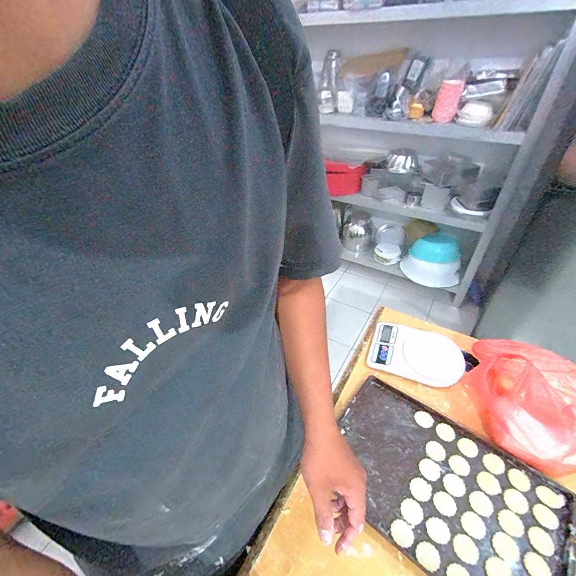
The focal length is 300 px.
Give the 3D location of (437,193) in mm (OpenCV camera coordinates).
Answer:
(800, -509, 1607)

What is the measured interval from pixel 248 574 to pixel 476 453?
436mm

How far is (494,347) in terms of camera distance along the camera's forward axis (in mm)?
670

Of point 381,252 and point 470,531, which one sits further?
point 381,252

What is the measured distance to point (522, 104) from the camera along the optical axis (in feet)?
3.929

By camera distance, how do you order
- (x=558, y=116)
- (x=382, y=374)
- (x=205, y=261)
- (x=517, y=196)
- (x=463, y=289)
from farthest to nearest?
(x=463, y=289), (x=517, y=196), (x=558, y=116), (x=382, y=374), (x=205, y=261)

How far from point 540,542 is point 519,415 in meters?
0.180

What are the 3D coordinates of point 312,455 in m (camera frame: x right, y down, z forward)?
(0.031, 0.210, 0.376)

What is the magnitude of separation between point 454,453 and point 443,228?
1.524 m

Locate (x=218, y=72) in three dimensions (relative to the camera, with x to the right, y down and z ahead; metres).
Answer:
(-0.040, -0.122, 0.170)

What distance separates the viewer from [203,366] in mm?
220

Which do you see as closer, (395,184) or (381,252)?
(395,184)

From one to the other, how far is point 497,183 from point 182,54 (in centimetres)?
172.0

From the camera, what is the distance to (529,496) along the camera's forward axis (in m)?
0.500

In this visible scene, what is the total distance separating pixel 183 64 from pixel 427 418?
0.674 metres

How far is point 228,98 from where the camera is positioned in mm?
175

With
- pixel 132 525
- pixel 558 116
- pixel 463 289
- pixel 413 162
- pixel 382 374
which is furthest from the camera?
pixel 463 289

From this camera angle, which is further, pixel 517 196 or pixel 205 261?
pixel 517 196

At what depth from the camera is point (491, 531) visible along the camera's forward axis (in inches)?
18.43

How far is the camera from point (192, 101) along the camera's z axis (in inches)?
6.40

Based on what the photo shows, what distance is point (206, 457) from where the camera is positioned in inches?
10.22

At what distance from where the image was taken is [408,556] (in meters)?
0.449

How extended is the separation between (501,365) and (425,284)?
1290 millimetres
